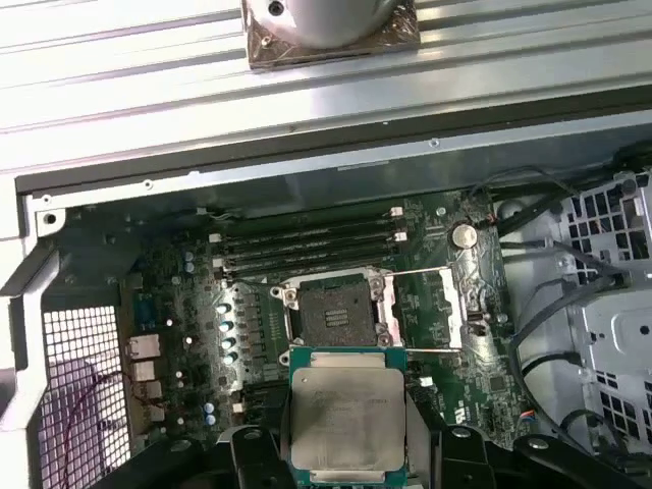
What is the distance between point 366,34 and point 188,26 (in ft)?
0.561

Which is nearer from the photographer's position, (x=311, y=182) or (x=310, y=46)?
(x=311, y=182)

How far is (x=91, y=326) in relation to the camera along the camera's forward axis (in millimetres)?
269

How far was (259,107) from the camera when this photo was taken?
0.375m

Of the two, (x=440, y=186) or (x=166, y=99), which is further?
(x=166, y=99)

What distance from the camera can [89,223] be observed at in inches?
9.20

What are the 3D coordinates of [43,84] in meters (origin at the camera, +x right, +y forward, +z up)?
(-0.266, 0.380, 0.157)

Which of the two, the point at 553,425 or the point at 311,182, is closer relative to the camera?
the point at 311,182

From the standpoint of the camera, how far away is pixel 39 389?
0.656ft

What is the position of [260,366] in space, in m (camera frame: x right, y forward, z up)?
(-0.052, 0.330, -0.096)

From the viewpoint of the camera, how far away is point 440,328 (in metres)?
0.331

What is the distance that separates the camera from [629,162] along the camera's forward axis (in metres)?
0.288

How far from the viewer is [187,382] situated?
0.329m

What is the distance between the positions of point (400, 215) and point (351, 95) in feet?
0.424

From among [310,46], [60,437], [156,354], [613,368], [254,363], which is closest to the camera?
[60,437]

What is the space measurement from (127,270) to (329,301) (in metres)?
0.154

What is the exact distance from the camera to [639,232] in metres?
0.265

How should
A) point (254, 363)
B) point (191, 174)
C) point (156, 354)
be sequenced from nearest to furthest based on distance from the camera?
point (191, 174), point (156, 354), point (254, 363)

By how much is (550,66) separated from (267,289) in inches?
12.93

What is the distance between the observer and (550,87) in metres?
0.367

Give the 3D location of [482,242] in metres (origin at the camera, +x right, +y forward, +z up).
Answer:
(0.132, 0.335, 0.005)

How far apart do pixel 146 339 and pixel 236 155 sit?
0.610 feet

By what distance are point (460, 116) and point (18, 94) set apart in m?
0.408
